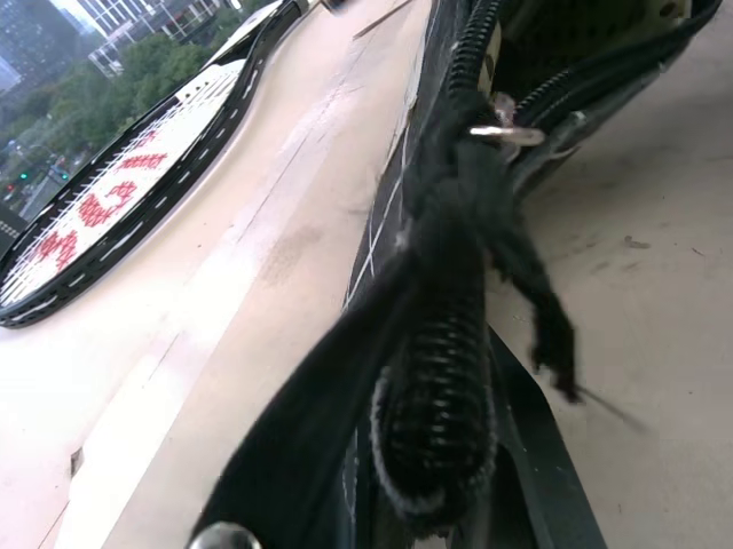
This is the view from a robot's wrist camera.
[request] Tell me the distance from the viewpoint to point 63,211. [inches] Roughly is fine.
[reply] 19
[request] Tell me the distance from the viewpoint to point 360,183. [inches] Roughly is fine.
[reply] 9
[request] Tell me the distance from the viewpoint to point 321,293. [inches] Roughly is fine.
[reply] 8
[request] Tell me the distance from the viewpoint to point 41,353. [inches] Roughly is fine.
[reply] 12
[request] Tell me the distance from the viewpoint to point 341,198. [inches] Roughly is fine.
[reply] 9
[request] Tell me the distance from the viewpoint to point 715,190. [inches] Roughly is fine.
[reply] 5
